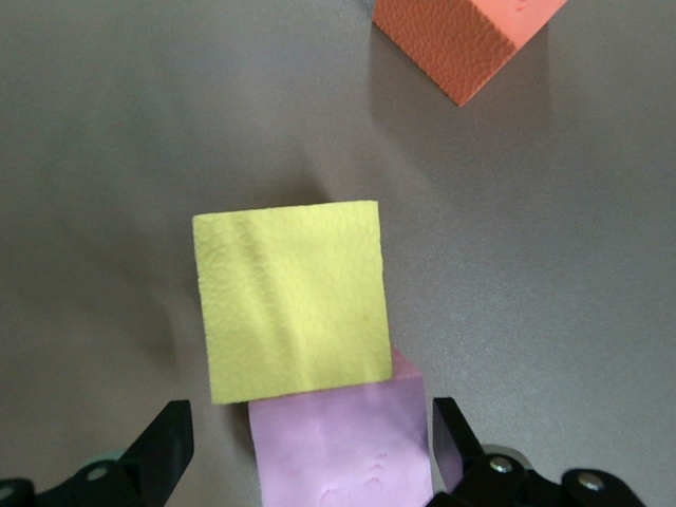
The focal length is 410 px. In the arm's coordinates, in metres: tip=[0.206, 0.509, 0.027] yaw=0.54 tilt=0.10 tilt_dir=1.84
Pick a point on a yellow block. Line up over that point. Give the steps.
Yellow block: pixel (290, 312)
Where the gripper would land: (313, 403)
Error right in the image ≈ -0.005 m
Error up in the image ≈ 0.043 m
Image right, in the arm's axes = (cos(yaw), sin(yaw)) = (cos(0.54), sin(0.54)) = (0.858, 0.514)
Image up, in the arm's axes = (-sin(yaw), cos(yaw)) = (-0.514, 0.858)
Move = error right × image right + error up × image up = -0.005 × (0.858, 0.514) + 0.043 × (-0.514, 0.858) = (-0.026, 0.034) m
New position = tip + move = (0.206, 0.509) + (-0.026, 0.034) = (0.180, 0.543) m
Length of the move = √((-0.026)² + 0.034²) = 0.043 m
Lined up already (within 0.02 m)? 0.043 ≥ 0.02, so no
